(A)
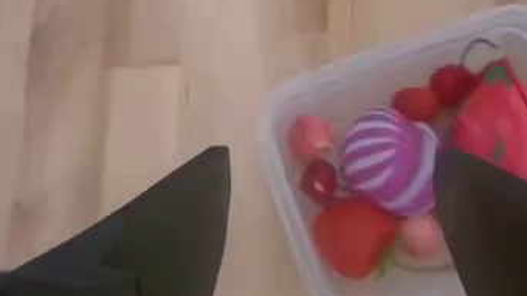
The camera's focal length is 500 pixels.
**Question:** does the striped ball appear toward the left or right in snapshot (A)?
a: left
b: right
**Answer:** b

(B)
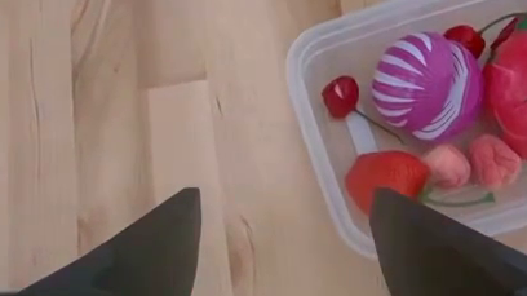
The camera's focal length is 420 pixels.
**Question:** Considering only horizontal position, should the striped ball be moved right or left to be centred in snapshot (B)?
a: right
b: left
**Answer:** b

